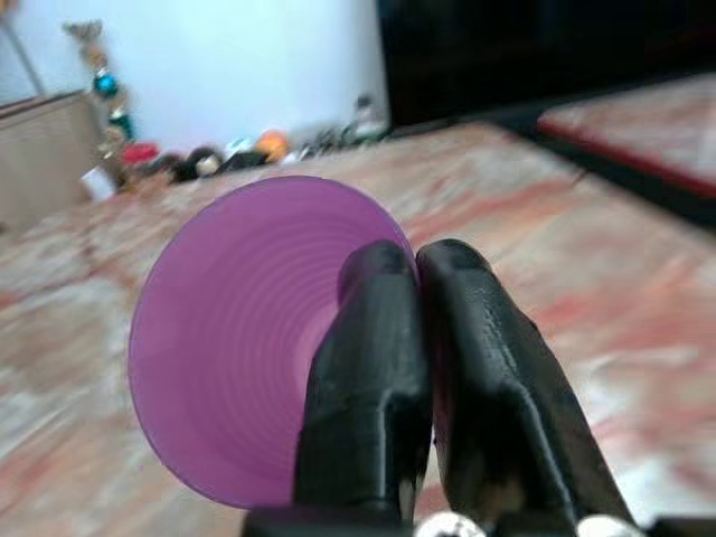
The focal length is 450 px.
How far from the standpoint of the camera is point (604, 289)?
371 mm

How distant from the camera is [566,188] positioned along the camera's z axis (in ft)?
1.826

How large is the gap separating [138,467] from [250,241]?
24.3 centimetres

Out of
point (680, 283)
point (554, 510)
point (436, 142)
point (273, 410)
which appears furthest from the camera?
point (436, 142)

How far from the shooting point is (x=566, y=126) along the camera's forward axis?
35.09 inches

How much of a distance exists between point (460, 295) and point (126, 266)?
635 mm

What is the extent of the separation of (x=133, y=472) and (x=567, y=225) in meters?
0.447

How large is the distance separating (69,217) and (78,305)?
0.456 m

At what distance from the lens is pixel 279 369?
13.7 cm

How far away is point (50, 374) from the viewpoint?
411 millimetres

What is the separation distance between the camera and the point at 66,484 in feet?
0.957

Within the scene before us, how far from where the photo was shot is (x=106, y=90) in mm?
1156

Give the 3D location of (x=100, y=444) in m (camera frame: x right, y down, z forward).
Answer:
(-0.184, 0.129, 0.319)

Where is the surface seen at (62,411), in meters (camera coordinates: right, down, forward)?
(-0.238, 0.118, 0.360)

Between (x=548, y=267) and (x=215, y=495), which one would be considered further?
(x=548, y=267)

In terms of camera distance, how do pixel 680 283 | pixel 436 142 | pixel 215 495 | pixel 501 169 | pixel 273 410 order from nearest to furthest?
pixel 215 495
pixel 273 410
pixel 680 283
pixel 501 169
pixel 436 142

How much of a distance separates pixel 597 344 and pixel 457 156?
51.0 cm

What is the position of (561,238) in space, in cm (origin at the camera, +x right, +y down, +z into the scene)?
(20.4, -2.5, 45.6)

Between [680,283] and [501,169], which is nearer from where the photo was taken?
[680,283]

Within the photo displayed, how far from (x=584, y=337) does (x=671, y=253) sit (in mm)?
145

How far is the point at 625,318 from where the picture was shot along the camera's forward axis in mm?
339

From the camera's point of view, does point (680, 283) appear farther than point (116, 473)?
Yes

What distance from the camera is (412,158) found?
811 mm
